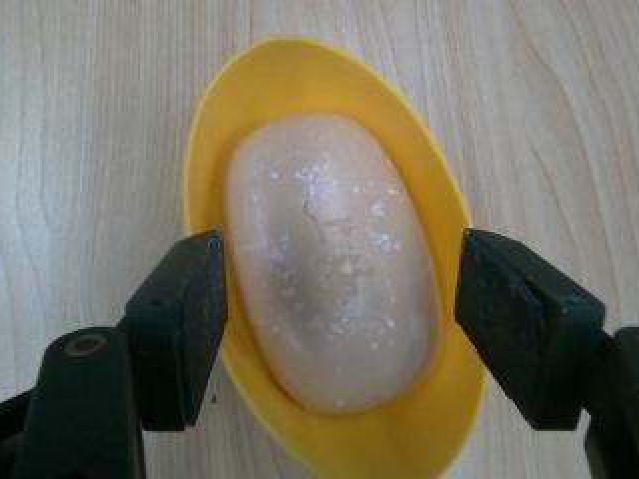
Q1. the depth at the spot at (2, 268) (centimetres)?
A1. 16.3

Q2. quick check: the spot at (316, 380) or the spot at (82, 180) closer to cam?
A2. spot at (316, 380)

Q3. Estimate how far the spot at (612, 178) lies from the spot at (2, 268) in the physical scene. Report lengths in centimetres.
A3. 24.8

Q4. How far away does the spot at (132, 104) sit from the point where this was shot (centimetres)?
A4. 17.7

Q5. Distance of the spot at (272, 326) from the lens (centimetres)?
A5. 9.9

